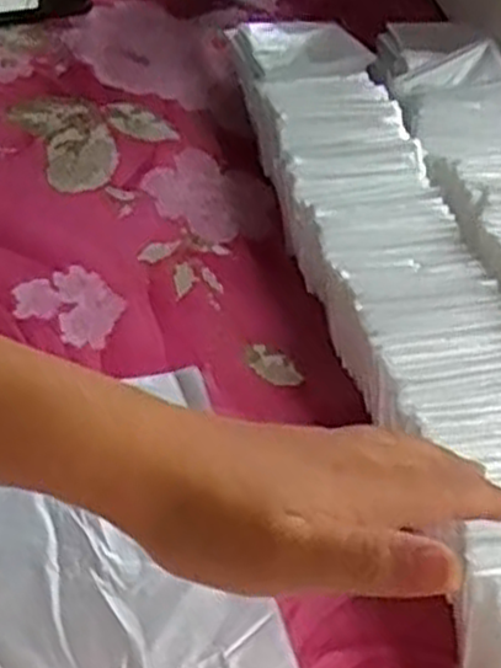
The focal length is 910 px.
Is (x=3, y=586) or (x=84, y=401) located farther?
(x=3, y=586)

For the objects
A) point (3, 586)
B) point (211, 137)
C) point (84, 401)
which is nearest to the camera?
point (84, 401)

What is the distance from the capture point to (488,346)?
0.499 meters

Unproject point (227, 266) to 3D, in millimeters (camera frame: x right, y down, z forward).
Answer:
(-15, -42, 556)

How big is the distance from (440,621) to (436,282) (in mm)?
183

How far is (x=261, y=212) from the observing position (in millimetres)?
590

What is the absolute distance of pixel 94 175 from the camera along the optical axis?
1.901ft

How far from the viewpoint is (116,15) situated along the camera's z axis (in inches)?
26.61

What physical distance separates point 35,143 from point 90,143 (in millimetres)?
37

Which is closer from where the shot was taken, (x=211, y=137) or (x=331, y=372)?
(x=331, y=372)

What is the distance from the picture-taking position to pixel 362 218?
0.549 metres

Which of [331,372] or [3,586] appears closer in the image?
[3,586]

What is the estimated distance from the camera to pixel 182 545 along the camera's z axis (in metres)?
0.283

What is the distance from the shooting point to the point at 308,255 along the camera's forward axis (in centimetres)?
55.6

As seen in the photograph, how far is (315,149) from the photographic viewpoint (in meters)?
0.574

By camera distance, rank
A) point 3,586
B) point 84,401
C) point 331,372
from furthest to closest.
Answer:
1. point 331,372
2. point 3,586
3. point 84,401

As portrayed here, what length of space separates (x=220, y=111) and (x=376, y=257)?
17.6 centimetres

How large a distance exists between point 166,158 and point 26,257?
12.9 cm

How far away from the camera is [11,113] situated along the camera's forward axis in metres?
0.594

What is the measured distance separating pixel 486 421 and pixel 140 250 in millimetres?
217

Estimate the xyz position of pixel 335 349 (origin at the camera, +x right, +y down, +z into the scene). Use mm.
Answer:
(47, 9, 530)

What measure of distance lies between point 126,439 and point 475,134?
0.403 metres

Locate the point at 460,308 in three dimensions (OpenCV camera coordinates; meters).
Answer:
(0.112, -0.015, 0.514)
